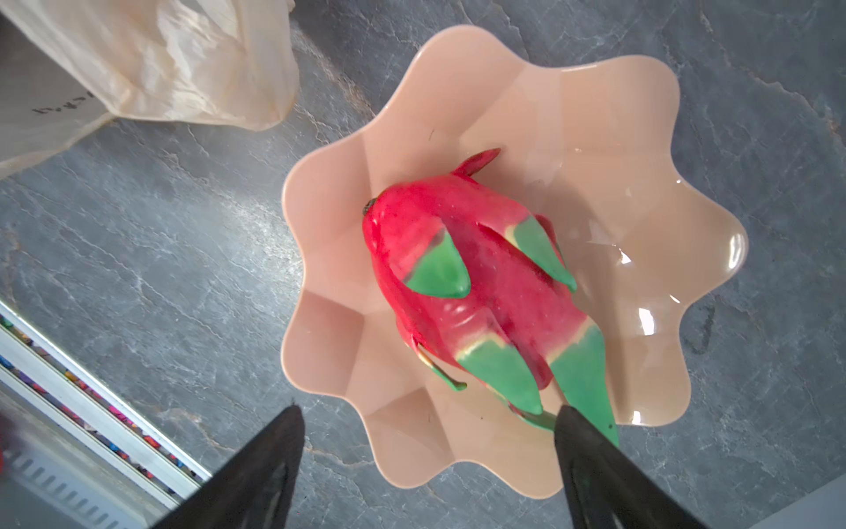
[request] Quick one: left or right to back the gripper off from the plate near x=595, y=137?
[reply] left
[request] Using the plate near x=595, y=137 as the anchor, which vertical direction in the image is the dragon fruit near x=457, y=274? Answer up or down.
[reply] down
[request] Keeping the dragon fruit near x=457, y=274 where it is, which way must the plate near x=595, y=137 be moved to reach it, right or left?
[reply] left
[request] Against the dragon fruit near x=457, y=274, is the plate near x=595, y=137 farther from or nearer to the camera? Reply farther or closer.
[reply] farther
